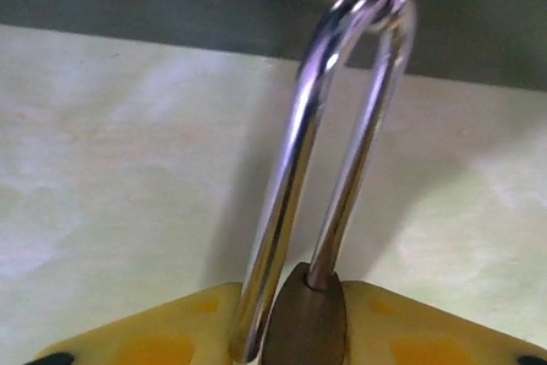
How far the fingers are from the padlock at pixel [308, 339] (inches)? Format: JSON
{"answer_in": 0.8}
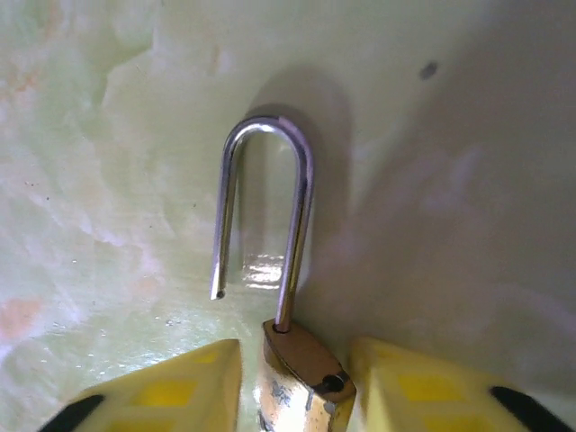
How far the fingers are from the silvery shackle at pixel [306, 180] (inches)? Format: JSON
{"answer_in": 1.8}
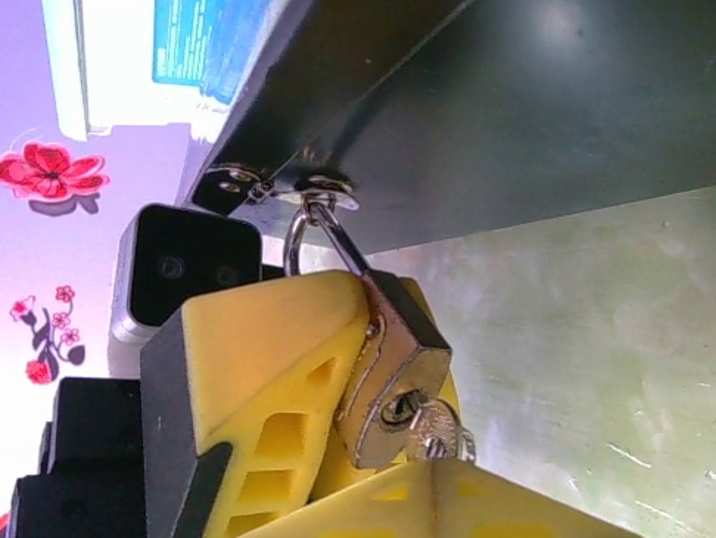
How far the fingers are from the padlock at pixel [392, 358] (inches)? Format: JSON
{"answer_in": 0.9}
